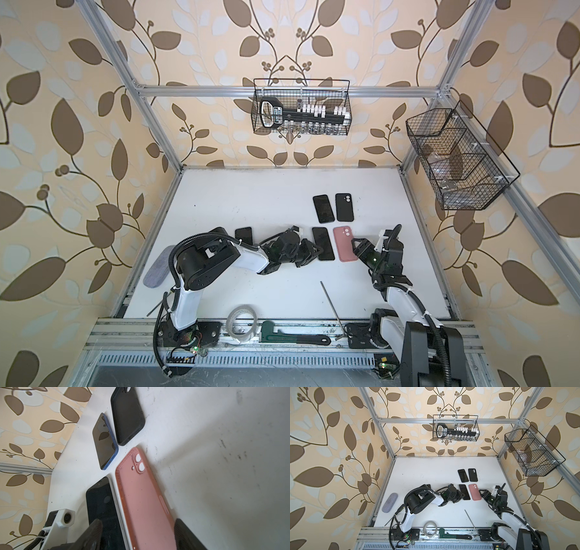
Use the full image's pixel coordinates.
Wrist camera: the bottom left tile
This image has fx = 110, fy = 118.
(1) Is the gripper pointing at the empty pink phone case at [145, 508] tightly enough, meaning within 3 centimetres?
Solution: no
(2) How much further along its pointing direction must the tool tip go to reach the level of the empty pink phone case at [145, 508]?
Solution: Along the tool axis, the empty pink phone case at [145, 508] sits beyond the tool tip by 5 centimetres.
